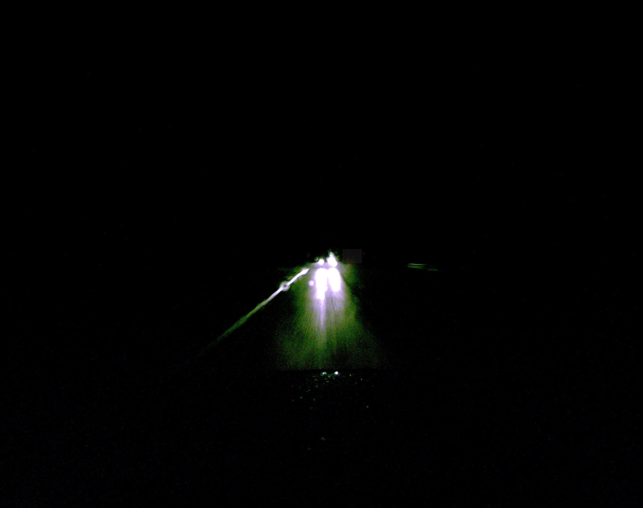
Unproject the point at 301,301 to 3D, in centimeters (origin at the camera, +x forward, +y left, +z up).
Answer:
(833, 80, -164)

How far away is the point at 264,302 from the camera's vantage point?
7.72 meters

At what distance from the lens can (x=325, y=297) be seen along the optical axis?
29.6 feet

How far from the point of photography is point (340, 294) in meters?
9.44

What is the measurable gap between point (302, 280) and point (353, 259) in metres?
26.8

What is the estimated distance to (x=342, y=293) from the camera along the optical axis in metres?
9.58

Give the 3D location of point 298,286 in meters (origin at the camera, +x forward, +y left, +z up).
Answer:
(12.18, 1.29, -1.60)

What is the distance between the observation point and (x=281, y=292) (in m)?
10.2

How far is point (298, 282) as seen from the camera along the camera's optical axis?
543 inches

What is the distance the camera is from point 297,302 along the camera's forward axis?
801 cm

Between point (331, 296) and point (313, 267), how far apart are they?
21149mm

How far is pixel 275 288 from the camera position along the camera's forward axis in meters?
10.1

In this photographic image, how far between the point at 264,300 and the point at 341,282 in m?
6.38

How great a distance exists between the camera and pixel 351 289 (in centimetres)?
1069

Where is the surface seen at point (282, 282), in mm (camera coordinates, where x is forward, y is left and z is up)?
(12436, 2231, -1436)

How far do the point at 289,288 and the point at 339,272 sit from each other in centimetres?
976
